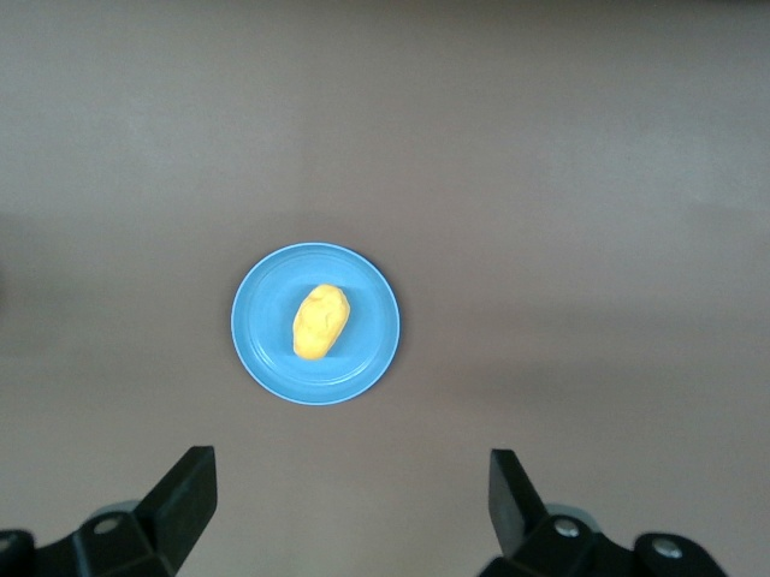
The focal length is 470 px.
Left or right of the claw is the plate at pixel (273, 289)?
Left.
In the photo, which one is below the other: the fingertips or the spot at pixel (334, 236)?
The fingertips.
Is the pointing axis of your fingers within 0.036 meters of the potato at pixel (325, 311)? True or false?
False.
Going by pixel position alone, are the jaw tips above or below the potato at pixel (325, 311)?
Below.
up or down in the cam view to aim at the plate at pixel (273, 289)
Up.
